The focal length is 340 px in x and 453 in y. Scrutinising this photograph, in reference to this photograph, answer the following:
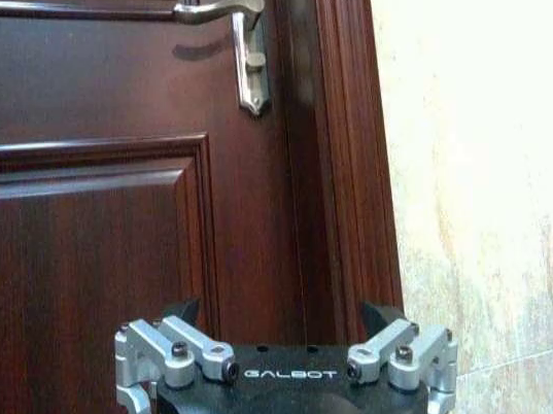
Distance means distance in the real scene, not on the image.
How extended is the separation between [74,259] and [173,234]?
11.5cm

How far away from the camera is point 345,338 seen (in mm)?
371

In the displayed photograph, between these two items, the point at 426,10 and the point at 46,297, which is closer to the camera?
the point at 46,297

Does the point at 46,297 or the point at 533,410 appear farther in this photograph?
the point at 533,410

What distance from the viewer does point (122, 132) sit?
41.2cm

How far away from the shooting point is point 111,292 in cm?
39.5

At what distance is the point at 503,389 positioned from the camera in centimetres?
42.5

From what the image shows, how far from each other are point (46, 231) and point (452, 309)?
1.602ft

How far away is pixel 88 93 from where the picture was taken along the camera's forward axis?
1.325ft

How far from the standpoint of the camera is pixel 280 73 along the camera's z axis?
0.47m

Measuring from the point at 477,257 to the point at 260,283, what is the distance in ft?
0.91

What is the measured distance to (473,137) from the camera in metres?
0.44

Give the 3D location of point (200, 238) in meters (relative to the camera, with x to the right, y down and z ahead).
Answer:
(-0.098, 0.030, 0.431)

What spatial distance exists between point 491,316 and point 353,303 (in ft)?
0.64

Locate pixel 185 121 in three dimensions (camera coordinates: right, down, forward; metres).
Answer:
(-0.119, -0.086, 0.436)

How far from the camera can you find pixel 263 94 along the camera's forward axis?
1.511 ft

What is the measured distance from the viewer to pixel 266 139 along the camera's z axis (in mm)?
465

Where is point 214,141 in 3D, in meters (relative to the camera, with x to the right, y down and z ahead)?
(-0.082, -0.066, 0.445)

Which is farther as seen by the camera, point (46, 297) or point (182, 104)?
point (182, 104)

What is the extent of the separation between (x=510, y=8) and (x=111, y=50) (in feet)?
1.80

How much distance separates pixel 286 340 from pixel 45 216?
0.32 m
